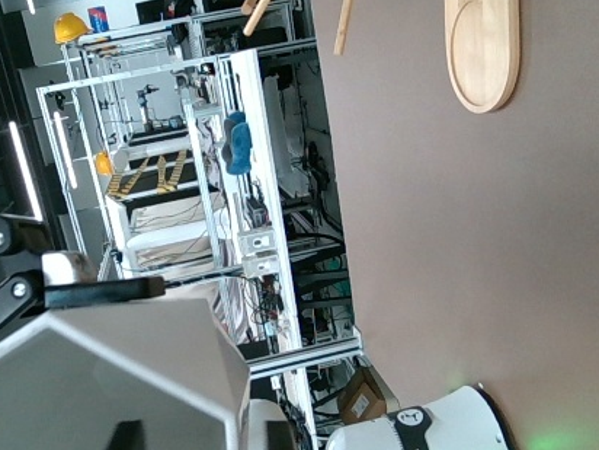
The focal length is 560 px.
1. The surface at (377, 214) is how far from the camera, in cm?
123
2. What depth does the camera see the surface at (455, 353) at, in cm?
98
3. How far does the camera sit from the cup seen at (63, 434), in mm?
164
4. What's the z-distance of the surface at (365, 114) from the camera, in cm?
118
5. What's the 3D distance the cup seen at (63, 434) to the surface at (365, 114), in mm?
1072
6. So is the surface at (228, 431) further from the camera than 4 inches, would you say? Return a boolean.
true
